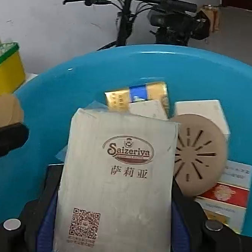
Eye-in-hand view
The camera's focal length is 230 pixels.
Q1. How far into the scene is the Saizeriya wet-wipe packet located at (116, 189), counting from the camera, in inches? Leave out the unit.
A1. 3.9

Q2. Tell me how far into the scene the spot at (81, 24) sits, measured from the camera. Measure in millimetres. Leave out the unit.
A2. 1047

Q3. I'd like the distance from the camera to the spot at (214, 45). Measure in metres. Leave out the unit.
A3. 2.222

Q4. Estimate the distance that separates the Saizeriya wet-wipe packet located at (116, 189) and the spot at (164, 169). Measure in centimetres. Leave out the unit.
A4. 2.3

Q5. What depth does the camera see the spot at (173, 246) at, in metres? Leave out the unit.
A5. 0.087

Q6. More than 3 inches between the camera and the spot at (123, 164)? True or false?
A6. True.

